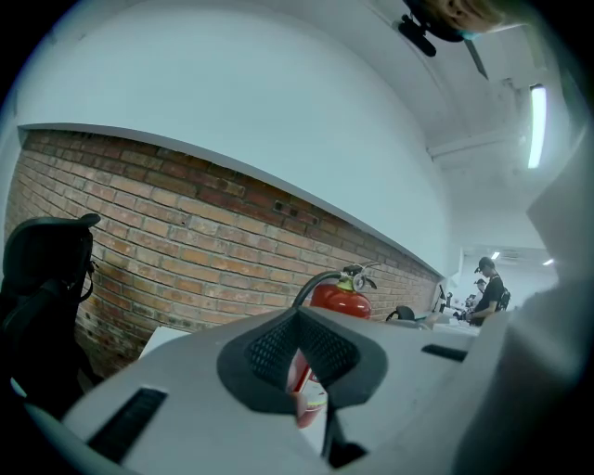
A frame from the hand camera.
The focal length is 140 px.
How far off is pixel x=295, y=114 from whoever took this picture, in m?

About 0.444 metres.

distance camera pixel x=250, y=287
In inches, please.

About 21.9 inches.

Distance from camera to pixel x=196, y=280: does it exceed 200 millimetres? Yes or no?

Yes.

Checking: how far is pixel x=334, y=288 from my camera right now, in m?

About 0.268 metres.

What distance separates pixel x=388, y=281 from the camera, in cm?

About 100.8 centimetres.

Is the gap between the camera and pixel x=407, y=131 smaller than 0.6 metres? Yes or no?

No.

